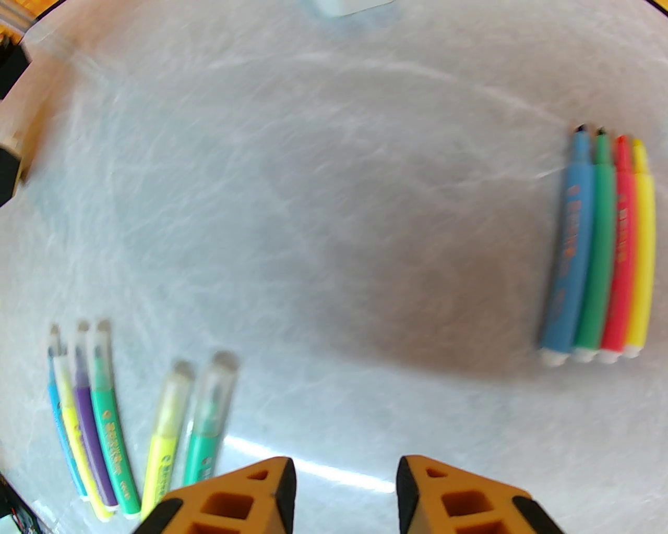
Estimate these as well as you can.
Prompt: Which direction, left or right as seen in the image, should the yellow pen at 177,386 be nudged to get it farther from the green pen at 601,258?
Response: left

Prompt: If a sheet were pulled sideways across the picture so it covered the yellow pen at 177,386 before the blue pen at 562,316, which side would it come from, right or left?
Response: left

